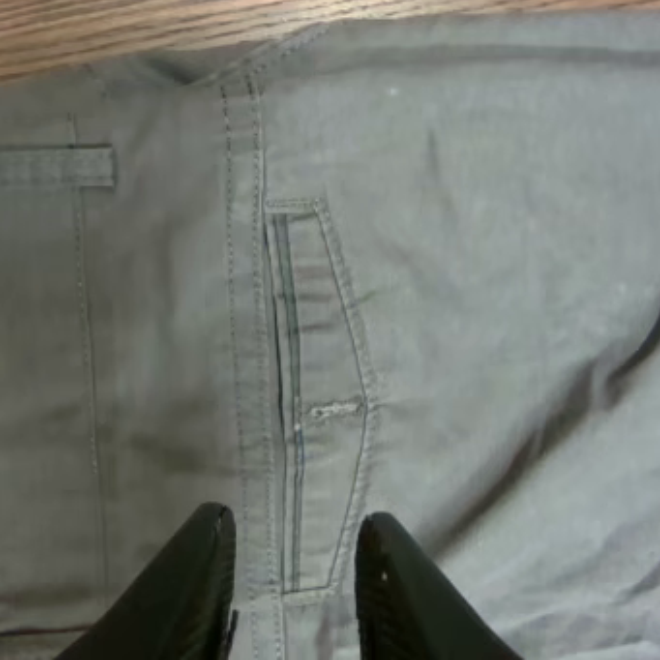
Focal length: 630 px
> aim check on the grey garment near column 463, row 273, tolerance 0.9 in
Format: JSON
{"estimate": false}
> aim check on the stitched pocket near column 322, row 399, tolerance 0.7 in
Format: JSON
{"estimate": false}
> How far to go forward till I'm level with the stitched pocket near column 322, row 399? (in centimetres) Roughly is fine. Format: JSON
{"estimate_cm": 10}
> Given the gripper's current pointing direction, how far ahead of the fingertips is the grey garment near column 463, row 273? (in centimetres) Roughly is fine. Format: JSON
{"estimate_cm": 12}
